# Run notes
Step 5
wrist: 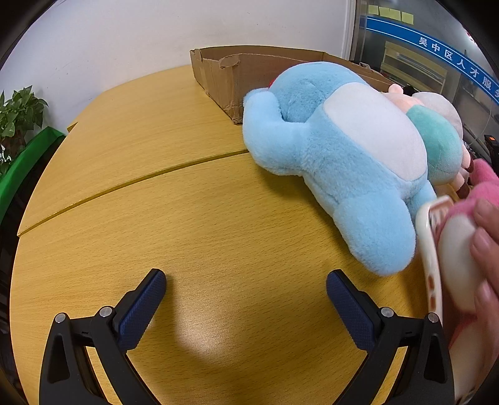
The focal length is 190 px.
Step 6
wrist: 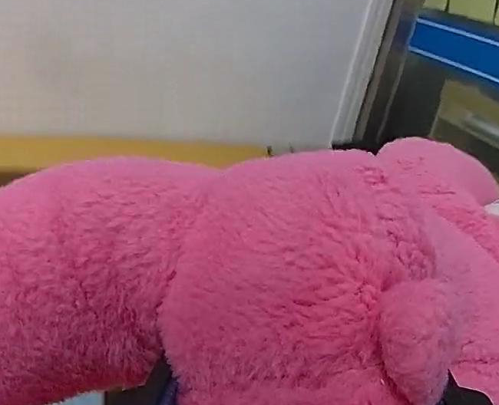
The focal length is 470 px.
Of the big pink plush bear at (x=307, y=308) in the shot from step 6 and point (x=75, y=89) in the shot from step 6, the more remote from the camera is point (x=75, y=89) in the shot from step 6.
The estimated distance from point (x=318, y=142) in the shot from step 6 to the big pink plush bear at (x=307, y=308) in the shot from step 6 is 120.3 cm.
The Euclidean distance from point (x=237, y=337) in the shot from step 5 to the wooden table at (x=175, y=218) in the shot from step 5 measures 10.4 cm.
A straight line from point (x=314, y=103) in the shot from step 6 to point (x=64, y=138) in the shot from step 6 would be 63.5 cm long.
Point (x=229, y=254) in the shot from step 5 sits 13.3 cm from the camera.
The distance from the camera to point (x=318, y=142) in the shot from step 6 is 127.8 cm.
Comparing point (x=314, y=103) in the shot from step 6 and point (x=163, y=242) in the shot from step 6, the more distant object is point (x=314, y=103) in the shot from step 6.
